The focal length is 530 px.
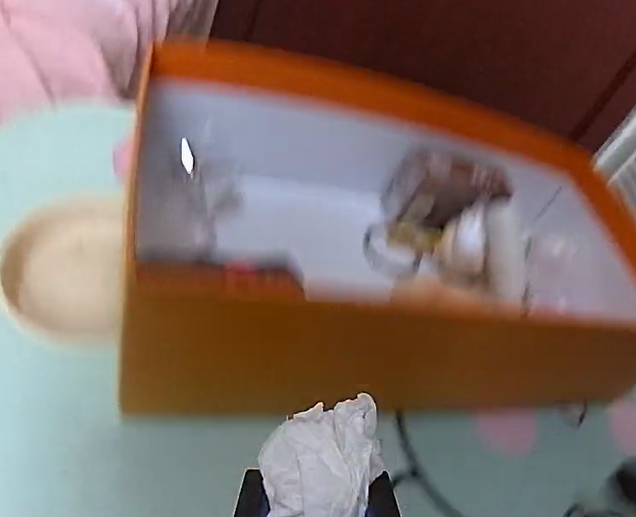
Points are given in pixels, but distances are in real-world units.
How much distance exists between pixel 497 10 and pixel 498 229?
767mm

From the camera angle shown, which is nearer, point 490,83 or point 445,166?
point 445,166

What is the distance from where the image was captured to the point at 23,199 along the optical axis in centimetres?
20.7

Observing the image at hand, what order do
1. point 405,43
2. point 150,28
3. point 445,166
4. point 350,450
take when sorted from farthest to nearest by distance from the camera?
point 405,43
point 150,28
point 445,166
point 350,450

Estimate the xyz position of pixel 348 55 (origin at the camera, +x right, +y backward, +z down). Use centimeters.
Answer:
(5.5, -92.1, -37.6)

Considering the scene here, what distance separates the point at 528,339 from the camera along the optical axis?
16.8 cm

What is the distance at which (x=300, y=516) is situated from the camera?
0.098 meters

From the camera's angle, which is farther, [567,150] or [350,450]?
[567,150]

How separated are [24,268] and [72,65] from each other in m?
0.247

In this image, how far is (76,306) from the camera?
19.0 centimetres

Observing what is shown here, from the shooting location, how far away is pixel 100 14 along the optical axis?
16.92 inches

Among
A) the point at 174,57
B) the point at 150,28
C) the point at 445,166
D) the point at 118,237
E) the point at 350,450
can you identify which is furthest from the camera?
the point at 150,28

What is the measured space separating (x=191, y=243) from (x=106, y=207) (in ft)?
0.149

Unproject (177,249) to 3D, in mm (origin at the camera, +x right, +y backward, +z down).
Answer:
(-55, -203, -5)

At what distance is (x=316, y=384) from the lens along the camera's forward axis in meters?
0.164

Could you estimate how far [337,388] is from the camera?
0.169m

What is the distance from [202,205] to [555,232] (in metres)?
0.198

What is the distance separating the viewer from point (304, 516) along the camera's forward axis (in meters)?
0.098

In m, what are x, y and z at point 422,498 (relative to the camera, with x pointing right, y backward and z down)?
(0.037, -0.170, 0.083)

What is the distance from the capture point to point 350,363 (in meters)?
0.158

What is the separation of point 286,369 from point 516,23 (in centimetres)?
91.5

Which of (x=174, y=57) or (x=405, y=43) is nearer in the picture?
(x=174, y=57)

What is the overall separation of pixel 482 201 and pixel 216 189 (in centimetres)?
12.8
